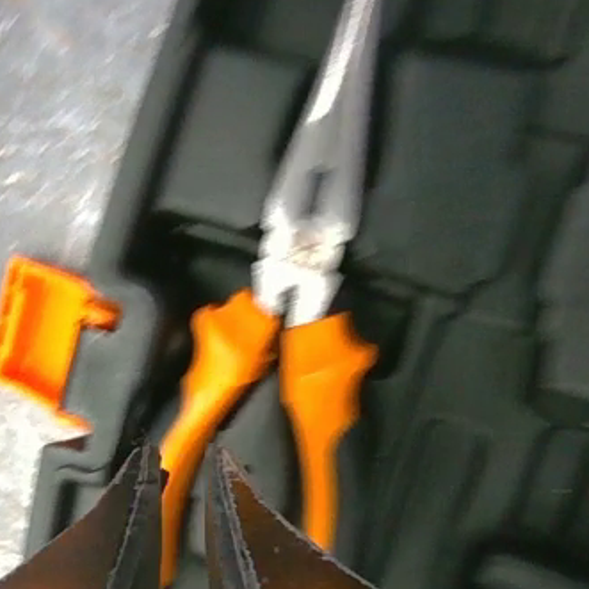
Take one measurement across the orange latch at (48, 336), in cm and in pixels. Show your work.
True span ≈ 3.8 cm
Edges: (31, 398), (67, 273)
Apparent span = √((67 − 31)² + (398 − 273)²) = 130 px
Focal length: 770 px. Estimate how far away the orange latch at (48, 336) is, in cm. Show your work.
Depth = focal length × true span / apparent span = 770 × 3.8 / 130 = 22.5 cm
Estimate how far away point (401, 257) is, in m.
0.17
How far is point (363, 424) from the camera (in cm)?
19.2
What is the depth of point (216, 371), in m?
0.17
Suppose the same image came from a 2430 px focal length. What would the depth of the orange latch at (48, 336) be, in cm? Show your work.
Depth = focal length × true span / apparent span = 2430 × 3.8 / 130 = 71.0 cm
